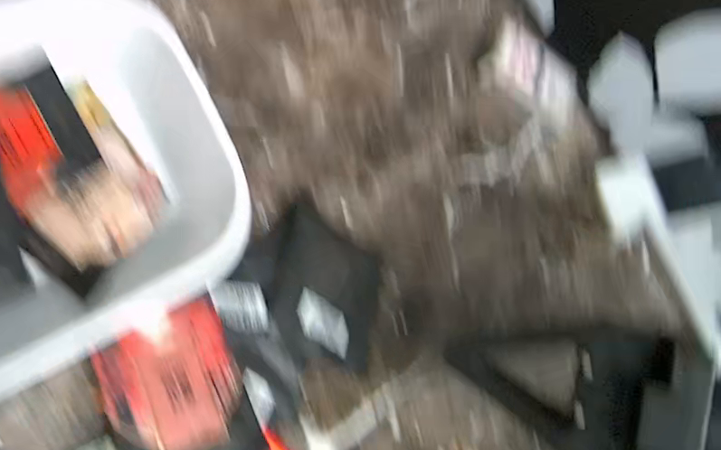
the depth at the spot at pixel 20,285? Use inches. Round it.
11 in
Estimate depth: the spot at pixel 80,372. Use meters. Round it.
0.30 m
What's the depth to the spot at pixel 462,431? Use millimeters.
440 mm
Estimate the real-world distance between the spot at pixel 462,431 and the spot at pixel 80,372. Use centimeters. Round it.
25 cm
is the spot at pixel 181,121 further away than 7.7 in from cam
yes
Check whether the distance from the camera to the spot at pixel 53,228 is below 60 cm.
yes
